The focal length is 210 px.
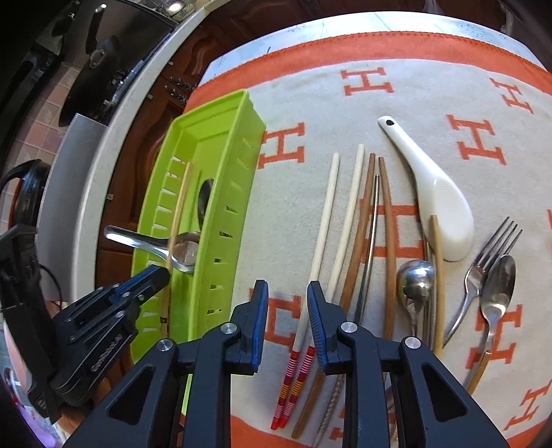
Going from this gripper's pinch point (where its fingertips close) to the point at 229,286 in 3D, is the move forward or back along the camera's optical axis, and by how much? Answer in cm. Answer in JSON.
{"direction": "forward", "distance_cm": 4.2}

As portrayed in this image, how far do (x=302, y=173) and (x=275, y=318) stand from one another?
0.384 ft

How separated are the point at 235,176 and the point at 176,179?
0.109m

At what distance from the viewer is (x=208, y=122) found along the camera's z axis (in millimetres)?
203

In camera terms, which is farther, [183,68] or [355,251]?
[183,68]

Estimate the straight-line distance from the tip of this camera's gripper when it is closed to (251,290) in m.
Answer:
0.050

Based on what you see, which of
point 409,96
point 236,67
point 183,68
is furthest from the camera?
point 183,68

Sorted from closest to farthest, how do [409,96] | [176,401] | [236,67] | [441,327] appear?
[176,401]
[441,327]
[409,96]
[236,67]

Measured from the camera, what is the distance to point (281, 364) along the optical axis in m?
0.145

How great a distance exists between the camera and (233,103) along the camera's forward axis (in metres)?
0.170

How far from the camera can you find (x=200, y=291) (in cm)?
13.7

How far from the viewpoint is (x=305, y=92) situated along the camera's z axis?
0.594ft

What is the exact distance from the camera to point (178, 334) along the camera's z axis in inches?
7.84

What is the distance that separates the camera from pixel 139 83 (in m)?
0.272

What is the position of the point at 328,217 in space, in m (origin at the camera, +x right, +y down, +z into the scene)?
(0.031, -0.013, 0.149)

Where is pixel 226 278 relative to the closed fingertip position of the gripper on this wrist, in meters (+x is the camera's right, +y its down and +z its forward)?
(-0.049, -0.002, 0.038)

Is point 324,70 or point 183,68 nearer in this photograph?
point 324,70

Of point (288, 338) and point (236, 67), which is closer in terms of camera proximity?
point (288, 338)

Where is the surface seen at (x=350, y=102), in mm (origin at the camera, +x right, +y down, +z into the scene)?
(59, -121, 157)

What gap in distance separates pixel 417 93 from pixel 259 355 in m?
0.224

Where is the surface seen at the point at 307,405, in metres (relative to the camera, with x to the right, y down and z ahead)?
(0.017, 0.132, 0.125)

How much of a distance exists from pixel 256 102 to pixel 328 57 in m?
0.104

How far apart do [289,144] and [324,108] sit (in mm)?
49

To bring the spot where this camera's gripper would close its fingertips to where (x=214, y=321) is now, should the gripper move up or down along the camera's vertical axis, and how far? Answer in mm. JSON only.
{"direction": "down", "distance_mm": 32}

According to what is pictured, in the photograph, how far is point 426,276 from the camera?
0.353 ft

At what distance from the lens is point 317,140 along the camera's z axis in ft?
0.541
